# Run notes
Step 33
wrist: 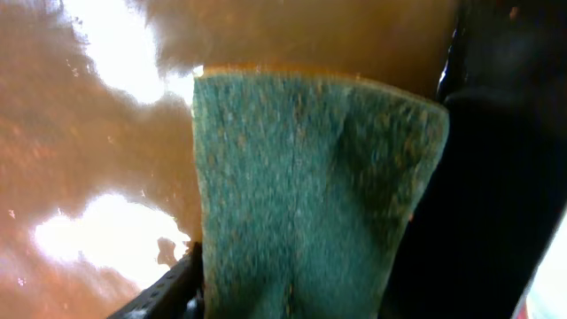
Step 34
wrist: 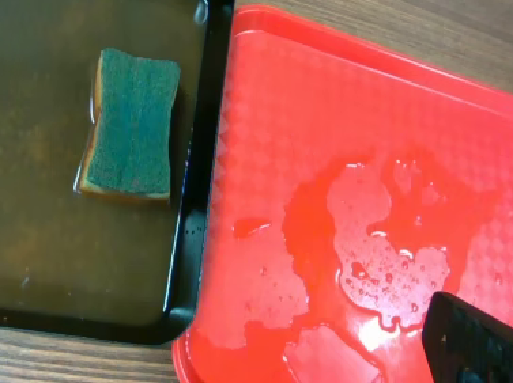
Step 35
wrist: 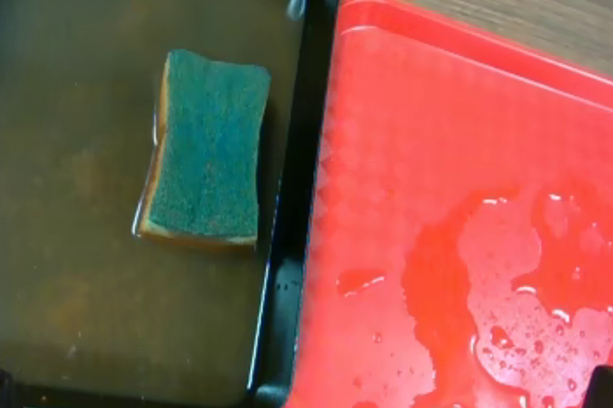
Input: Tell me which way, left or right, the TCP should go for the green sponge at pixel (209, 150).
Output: left
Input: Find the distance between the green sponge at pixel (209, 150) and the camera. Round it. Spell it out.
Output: twenty-seven centimetres
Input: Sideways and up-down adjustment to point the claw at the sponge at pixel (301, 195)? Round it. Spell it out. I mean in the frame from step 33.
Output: right by zero centimetres, up by four centimetres
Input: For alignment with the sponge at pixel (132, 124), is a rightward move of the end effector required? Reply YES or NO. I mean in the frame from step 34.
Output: NO
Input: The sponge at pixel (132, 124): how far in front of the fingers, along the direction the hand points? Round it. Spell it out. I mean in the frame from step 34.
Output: nineteen centimetres
